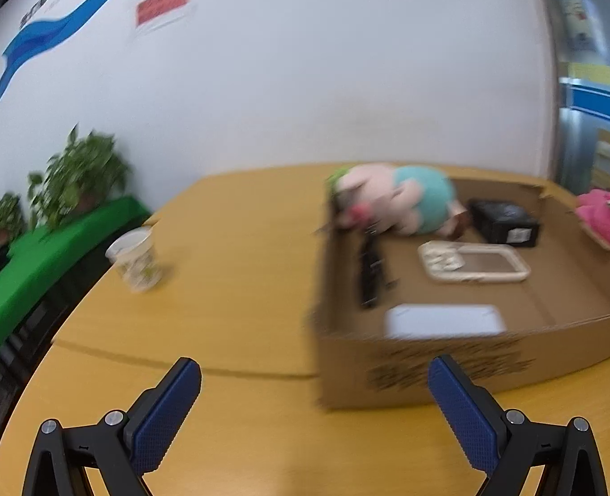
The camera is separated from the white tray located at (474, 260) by 32.9 centimeters.
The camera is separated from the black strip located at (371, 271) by 28.9 centimeters.
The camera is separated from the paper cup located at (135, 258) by 32.3 centimeters.
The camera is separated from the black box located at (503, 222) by 34.4 centimeters.
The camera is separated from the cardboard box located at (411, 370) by 15.3 centimeters.
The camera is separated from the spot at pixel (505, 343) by 13.6 centimeters.
